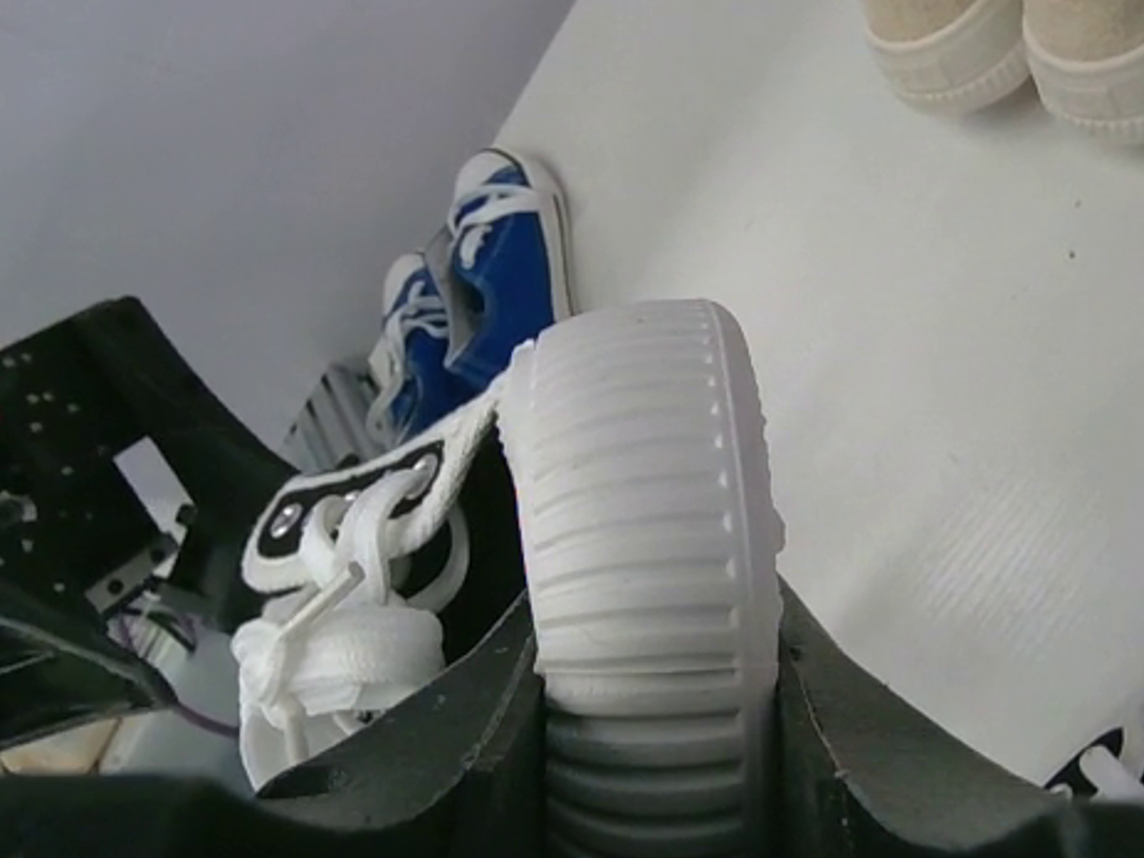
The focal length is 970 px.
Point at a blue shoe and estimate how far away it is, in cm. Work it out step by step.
Location: (507, 213)
Opposite edges: (449, 268), (563, 270)
Size in pixels = √((563 − 449)² + (270 − 268)²) = 114 px
Physical size ≈ 7.8 cm
Depth = focal length × physical size / size in pixels = 970 × 7.8 / 114 = 66.4 cm
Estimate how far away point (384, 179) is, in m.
0.855
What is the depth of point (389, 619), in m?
0.169
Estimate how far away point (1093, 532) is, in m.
0.366
